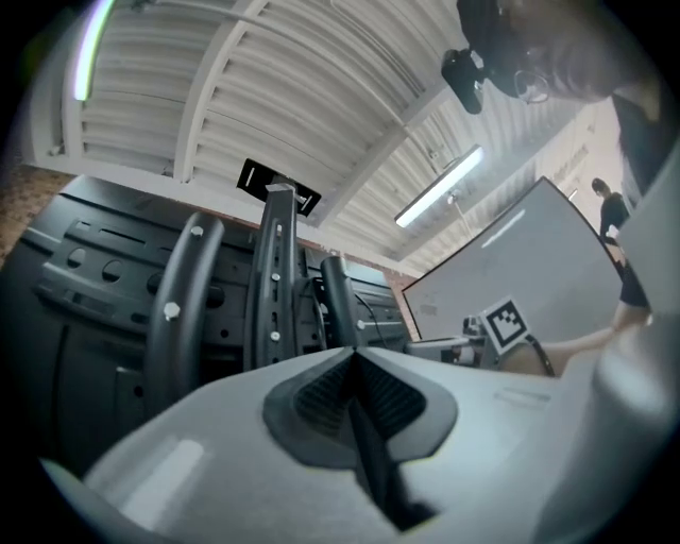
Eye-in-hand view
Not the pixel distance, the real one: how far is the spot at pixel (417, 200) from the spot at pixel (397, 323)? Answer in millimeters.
1419
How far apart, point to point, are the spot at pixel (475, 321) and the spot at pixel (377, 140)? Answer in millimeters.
1626
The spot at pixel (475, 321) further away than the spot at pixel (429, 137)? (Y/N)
N.
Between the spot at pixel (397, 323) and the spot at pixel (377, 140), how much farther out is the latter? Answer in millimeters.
815
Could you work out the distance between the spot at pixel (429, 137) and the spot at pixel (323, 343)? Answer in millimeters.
1934
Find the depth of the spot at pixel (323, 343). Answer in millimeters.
213
